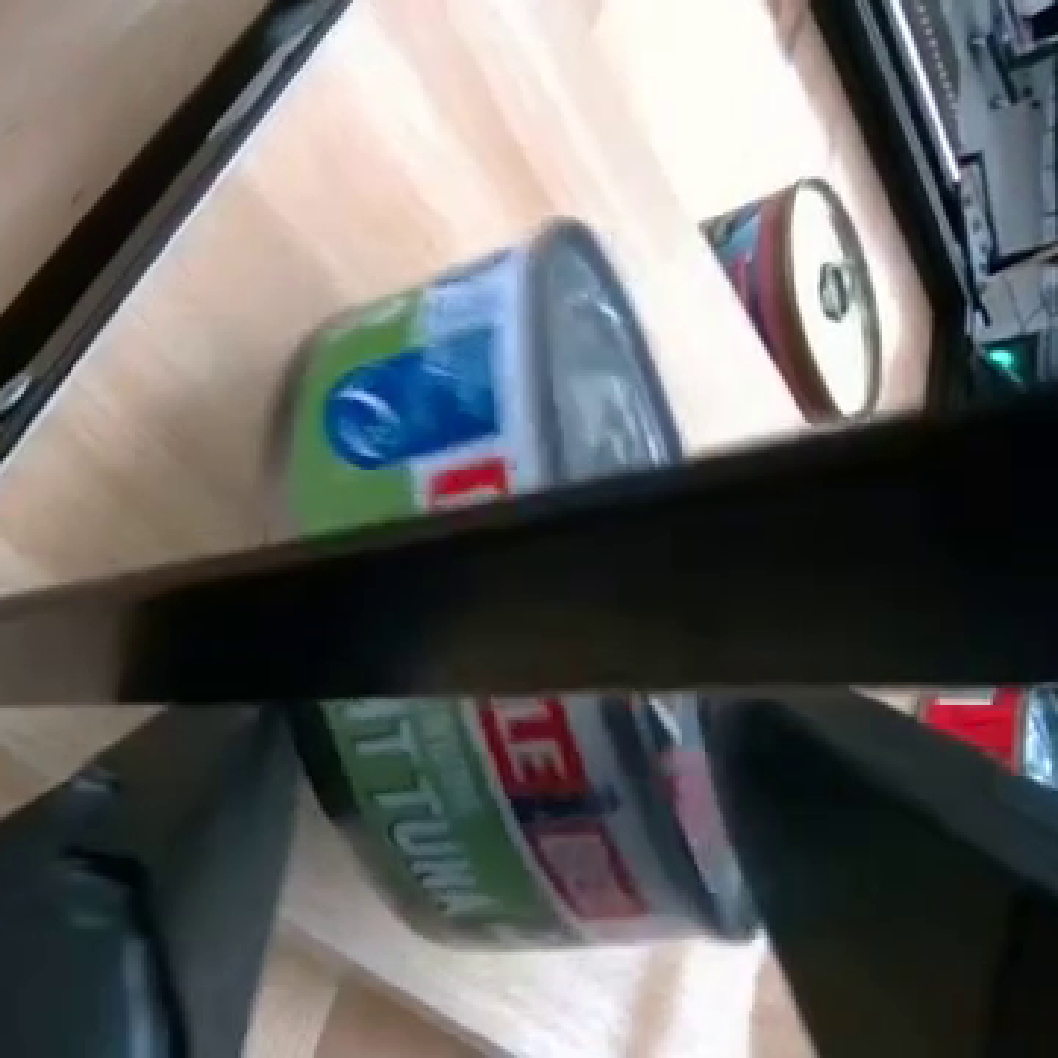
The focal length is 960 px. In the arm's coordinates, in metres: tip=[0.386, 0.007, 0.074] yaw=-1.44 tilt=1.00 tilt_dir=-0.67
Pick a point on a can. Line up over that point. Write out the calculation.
Can: pixel (789, 248)
Going straight down, the gripper lands at: (495, 694)
Gap right in the picture ~ 0.192 m
Gap up in the picture ~ 0.154 m
Picture right, in the arm's axes = (cos(yaw), sin(yaw)) = (cos(-1.44), sin(-1.44)) = (0.130, -0.991)
Picture up, in the arm's axes = (-sin(yaw), cos(yaw)) = (0.991, 0.130)
Move = gap right * picture right + gap up * picture up = 0.192 * (0.130, -0.991) + 0.154 * (0.991, 0.130) = (0.178, -0.170) m
New position = tip + move = (0.386, 0.007) + (0.178, -0.170) = (0.564, -0.163) m
Distance to move = sqrt(0.178**2 + (-0.170)**2) = 0.246 m
Already lined up (within 0.02 m)? 0.246 >= 0.02, so no
